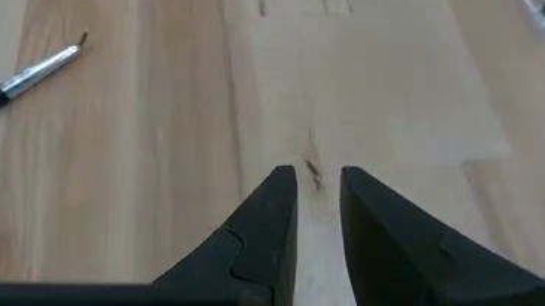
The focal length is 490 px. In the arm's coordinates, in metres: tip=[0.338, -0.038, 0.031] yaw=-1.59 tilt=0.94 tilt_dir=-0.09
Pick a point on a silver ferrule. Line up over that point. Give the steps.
Silver ferrule: at (33, 73)
Spot straight below the gripper: (290, 246)
Gap right in the image ≈ -0.091 m
Gap up in the image ≈ 0.057 m
Image right, in the arm's axes = (cos(yaw), sin(yaw)) = (cos(-1.59), sin(-1.59)) = (-0.019, -1.000)
Image up, in the arm's axes = (-sin(yaw), cos(yaw)) = (1.000, -0.019)
Move = gap right × image right + gap up × image up = -0.091 × (-0.019, -1.000) + 0.057 × (1.000, -0.019) = (0.059, 0.090) m
New position = tip + move = (0.338, -0.038) + (0.059, 0.090) = (0.397, 0.052) m
Distance to move = √(0.059² + 0.090²) = 0.108 m
Already lined up (within 0.02 m)? 0.108 ≥ 0.02, so no
